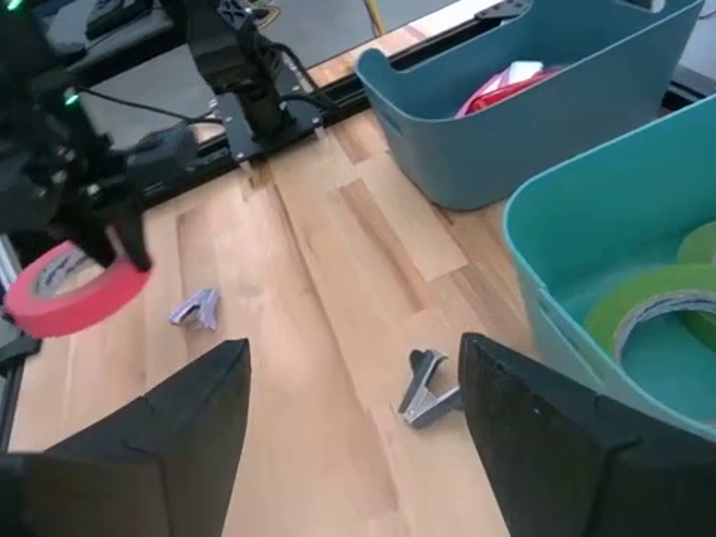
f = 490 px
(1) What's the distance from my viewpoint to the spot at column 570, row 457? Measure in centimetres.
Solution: It's about 7.0 centimetres away.
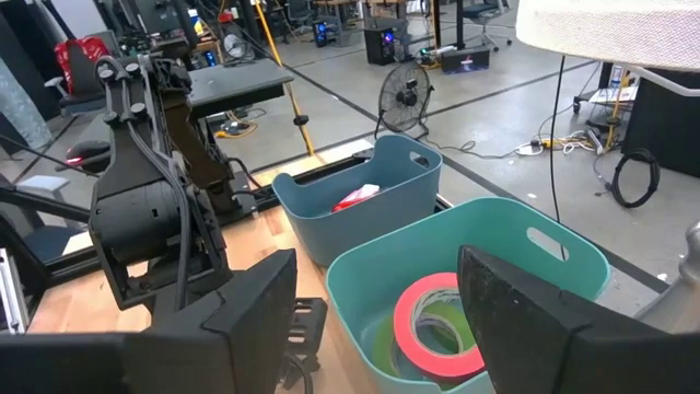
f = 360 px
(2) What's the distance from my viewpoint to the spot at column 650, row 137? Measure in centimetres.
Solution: It's about 200.1 centimetres away.
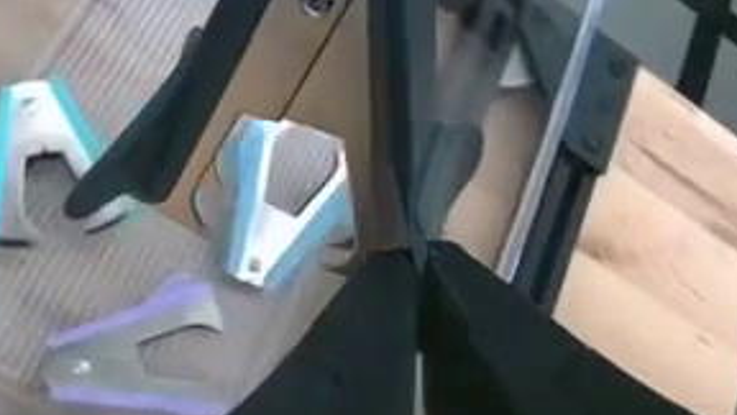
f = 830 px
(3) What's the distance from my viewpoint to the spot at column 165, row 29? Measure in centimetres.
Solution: It's about 29.6 centimetres away.
